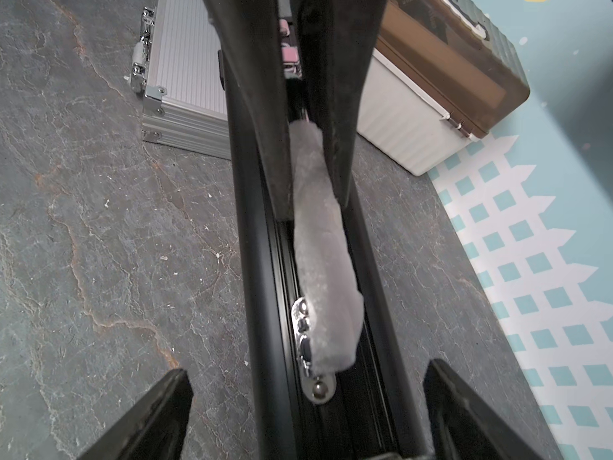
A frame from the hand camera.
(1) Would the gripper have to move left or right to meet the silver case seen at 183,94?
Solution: Left, I think.
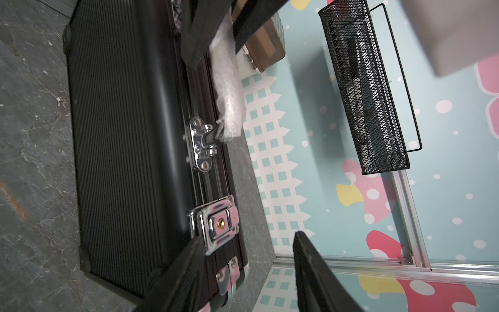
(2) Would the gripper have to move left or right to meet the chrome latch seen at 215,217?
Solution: Left, I think.
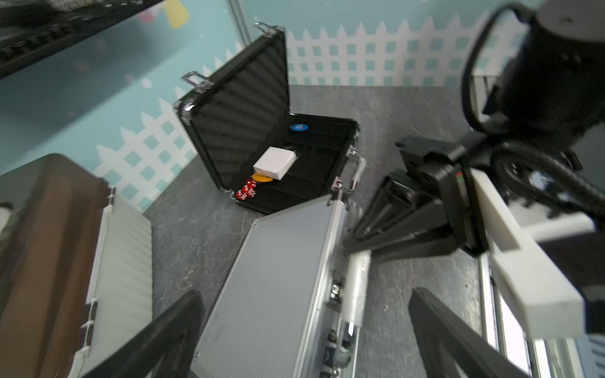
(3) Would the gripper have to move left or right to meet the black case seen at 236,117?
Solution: Left, I think.
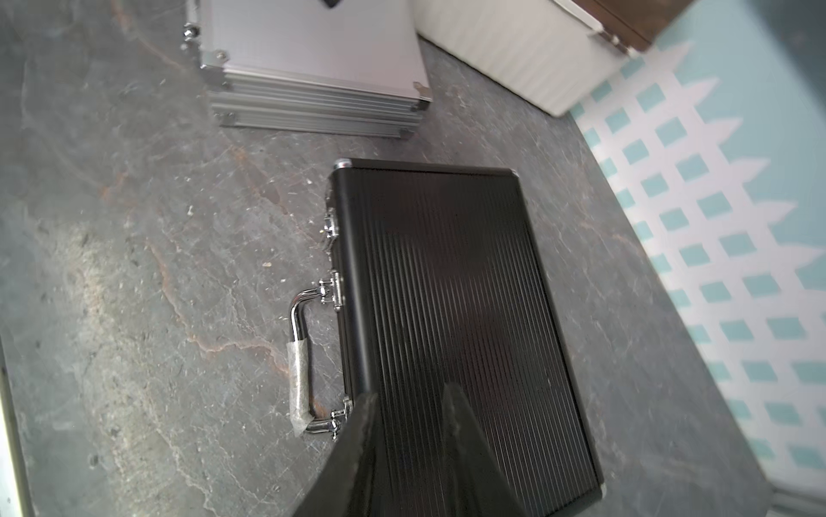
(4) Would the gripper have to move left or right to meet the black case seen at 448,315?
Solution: Right, I think.
